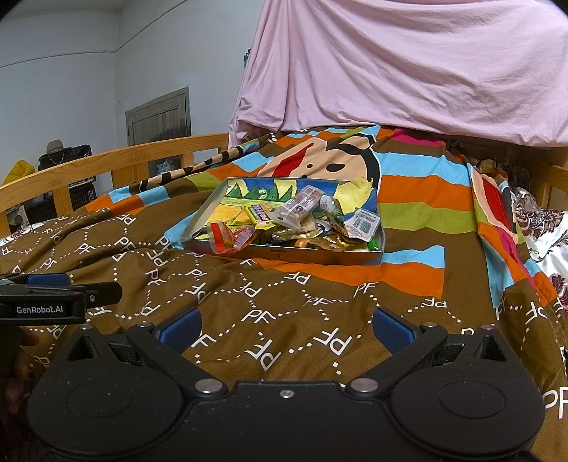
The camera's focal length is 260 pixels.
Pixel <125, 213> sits 45 centimeters from the camera.
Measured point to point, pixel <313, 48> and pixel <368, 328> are 104 centimeters apart.
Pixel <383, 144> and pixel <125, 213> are 64 centimeters apart.
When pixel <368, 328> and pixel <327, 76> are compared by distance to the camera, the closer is pixel <368, 328>.
